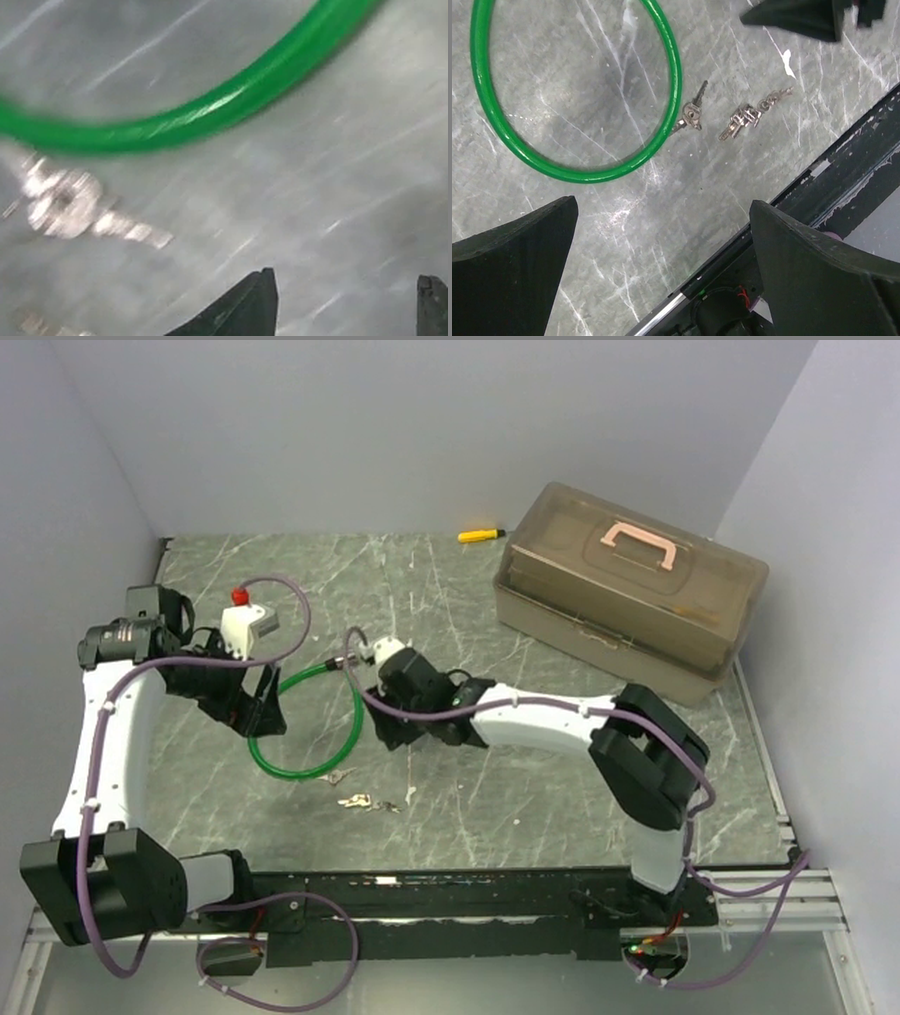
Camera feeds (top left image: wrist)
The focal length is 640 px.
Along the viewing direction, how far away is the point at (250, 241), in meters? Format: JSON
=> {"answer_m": 0.212}
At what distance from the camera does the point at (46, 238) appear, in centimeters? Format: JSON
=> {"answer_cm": 24.0}
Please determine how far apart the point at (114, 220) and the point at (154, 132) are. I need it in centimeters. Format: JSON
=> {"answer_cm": 3.8}
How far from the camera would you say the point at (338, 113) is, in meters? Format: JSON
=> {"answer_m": 0.199}
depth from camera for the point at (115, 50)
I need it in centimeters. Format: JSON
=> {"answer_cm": 22.6}
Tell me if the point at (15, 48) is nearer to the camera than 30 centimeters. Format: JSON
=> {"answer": true}
